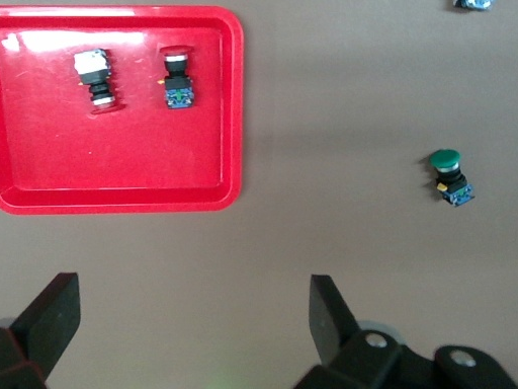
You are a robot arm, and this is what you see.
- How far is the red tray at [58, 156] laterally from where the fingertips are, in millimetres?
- 210 mm to the left
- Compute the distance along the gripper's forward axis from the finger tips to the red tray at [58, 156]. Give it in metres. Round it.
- about 0.37 m
